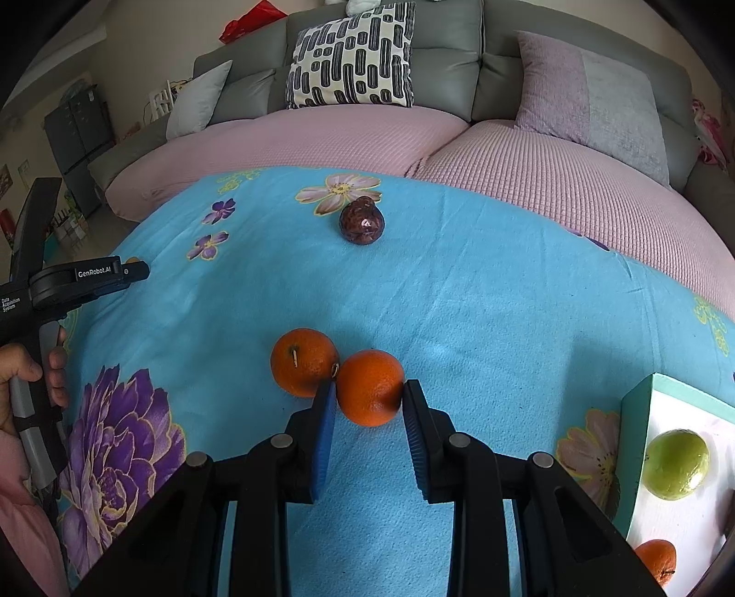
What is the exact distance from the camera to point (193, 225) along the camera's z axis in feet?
0.865

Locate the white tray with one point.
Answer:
[636,423]

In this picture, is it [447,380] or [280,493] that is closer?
[280,493]

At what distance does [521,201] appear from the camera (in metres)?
0.269

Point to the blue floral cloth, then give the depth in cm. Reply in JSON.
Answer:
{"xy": [483, 299], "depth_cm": 16.9}

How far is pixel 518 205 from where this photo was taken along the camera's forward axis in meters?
0.269

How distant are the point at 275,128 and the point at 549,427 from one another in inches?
27.23

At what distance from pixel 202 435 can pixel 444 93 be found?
900mm

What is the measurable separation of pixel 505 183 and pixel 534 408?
0.910 ft

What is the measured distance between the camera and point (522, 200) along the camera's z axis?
269 millimetres

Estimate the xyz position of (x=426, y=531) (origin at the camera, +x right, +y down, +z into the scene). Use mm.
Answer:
(26, 93, 94)

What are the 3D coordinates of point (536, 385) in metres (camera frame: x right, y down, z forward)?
(0.093, 0.038, 0.130)

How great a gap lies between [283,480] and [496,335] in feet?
0.446

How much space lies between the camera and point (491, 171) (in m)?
0.302

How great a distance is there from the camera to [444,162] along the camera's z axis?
1.120ft

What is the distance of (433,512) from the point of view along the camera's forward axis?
0.099m

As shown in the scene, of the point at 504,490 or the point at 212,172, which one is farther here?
the point at 212,172

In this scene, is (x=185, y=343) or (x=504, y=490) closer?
(x=504, y=490)

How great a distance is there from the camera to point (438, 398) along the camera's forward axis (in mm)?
135
